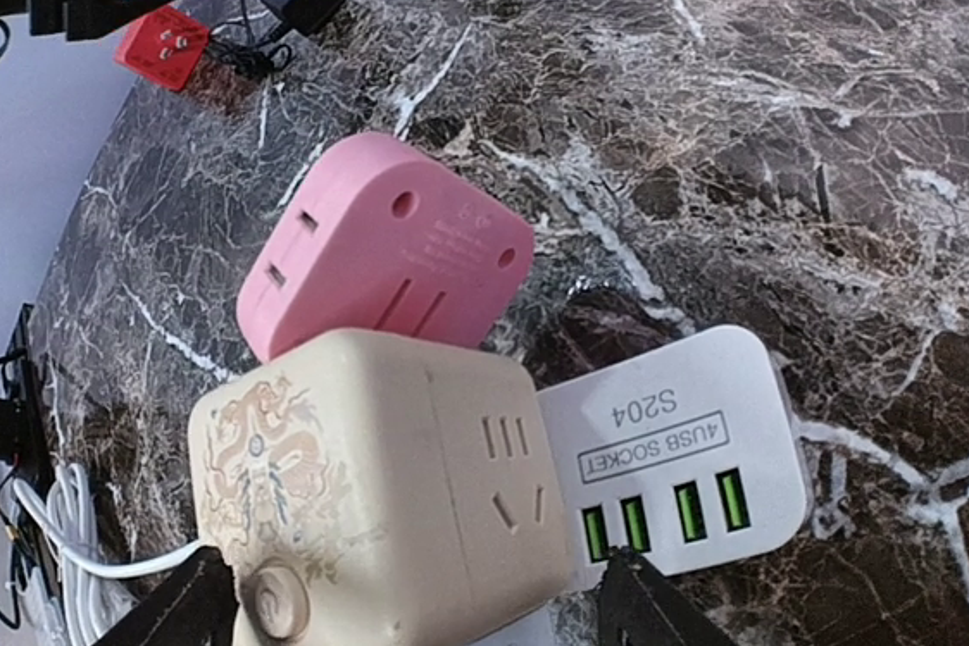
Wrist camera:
Between the beige cube adapter at 380,496 and the pink adapter at 385,250, which sits closer to the robot's fingertips?
Answer:
beige cube adapter
Does shifting the gripper rightward move it toward the white socket strip?
Answer:
yes
Moving forward 0.9 centimeters, would the gripper's fingertips go farther than the white socket strip?
Answer:
no
Image question: is the white socket strip up or down from the pink adapter at 385,250?
Answer:
down
